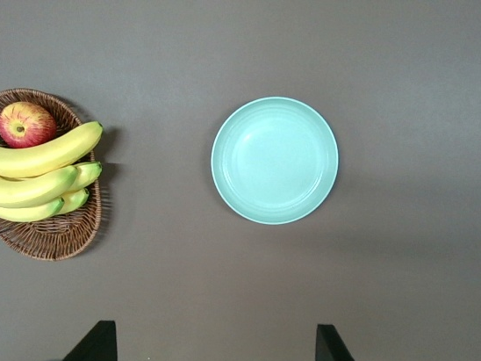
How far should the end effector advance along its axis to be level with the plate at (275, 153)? Still 402 mm.
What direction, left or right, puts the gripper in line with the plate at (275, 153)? Right, that's it.
